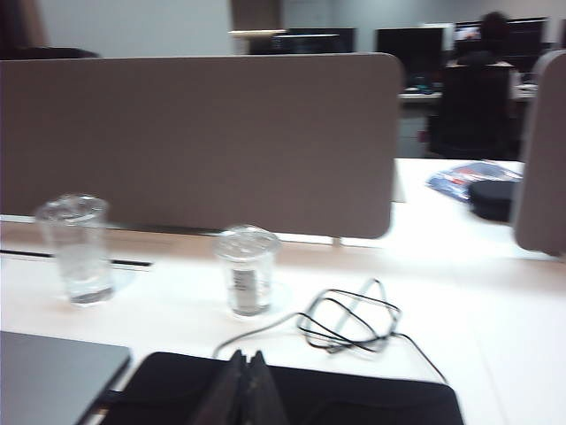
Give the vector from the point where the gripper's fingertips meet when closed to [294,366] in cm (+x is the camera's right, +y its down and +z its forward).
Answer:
(1.6, 14.8, 38.6)

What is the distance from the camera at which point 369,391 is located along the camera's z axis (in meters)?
0.437

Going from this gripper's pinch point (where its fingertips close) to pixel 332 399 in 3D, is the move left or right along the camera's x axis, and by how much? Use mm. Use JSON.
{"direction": "right", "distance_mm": 56}

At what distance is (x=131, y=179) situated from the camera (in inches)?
31.56

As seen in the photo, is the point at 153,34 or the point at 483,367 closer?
the point at 483,367

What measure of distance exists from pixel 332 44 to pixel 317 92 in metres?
3.095

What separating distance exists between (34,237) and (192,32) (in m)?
1.693

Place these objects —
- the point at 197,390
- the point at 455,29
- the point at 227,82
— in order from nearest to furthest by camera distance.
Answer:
the point at 197,390
the point at 227,82
the point at 455,29

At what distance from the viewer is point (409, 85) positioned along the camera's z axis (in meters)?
3.578

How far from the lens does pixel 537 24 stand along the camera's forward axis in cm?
317.8

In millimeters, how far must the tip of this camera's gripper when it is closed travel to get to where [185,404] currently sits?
382

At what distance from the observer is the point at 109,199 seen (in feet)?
2.736

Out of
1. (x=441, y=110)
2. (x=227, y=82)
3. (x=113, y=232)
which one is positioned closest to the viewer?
(x=227, y=82)

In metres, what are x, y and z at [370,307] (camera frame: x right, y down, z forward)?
(0.120, 0.141, 0.590)

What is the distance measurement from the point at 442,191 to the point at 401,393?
0.724 metres

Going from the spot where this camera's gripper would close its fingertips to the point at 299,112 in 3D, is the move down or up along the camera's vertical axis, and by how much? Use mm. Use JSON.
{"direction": "up", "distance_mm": 204}

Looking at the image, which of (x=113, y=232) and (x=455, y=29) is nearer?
(x=113, y=232)

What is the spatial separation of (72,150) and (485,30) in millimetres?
2773

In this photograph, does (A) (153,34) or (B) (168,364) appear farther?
(A) (153,34)

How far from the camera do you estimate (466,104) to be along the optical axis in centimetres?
264.3

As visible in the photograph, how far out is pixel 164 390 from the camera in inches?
17.48

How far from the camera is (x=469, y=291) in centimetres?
62.2

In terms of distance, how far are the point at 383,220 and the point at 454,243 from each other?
163 mm

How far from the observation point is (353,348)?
0.508m

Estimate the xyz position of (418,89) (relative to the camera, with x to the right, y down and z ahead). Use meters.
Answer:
(1.159, -1.075, 3.581)

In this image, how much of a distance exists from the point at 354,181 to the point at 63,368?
50.4 cm

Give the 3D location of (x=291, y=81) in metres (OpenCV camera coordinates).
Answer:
(0.006, -0.212, 0.661)
